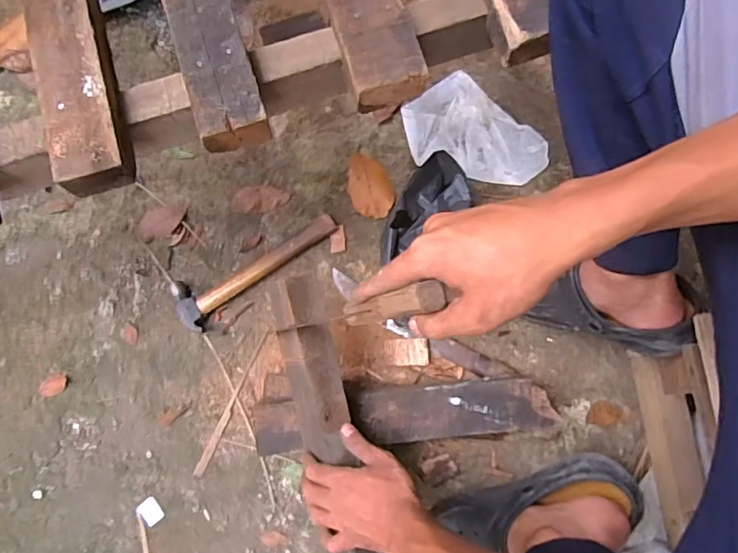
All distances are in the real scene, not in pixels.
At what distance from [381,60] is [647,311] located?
40.4 centimetres

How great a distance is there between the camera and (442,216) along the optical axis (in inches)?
13.18

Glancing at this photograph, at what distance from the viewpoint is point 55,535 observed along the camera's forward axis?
0.676 metres

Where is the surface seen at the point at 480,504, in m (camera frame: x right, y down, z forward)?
(0.132, 0.271, 0.633)

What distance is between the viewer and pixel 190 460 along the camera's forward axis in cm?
70.2

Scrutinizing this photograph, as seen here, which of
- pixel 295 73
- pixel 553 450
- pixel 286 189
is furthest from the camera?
pixel 286 189

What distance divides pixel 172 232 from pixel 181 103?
31.2 cm

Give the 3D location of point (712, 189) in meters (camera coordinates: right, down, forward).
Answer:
(0.186, -0.047, 0.288)

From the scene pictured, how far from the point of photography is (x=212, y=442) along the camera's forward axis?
70.6 centimetres

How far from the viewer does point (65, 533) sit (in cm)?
67.7

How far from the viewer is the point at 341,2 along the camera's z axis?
473mm

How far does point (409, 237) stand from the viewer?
707mm

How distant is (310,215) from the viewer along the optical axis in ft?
2.572

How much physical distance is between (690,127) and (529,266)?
0.170 metres

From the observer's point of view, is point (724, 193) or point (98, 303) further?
point (98, 303)

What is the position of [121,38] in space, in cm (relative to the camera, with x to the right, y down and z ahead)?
(-38.8, -37.4, 83.8)

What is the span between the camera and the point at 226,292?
72.9cm

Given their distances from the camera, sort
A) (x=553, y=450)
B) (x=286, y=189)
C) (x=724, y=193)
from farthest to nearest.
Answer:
(x=286, y=189) > (x=553, y=450) > (x=724, y=193)

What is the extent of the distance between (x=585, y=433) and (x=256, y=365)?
45.4 centimetres

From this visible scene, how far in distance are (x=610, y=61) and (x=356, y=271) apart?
43.7cm

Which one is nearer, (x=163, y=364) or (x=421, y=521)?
(x=421, y=521)

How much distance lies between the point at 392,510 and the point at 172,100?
0.431 m

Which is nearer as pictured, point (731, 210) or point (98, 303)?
point (731, 210)
